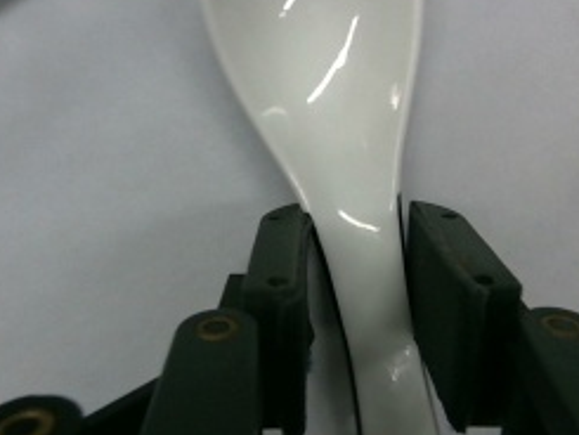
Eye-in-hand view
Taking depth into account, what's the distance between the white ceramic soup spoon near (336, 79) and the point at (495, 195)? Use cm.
4.5 cm
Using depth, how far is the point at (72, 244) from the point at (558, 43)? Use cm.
11.4 cm
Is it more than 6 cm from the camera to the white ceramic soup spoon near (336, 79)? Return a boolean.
True
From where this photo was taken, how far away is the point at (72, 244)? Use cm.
11.1 cm
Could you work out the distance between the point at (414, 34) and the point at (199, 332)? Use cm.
6.7 cm
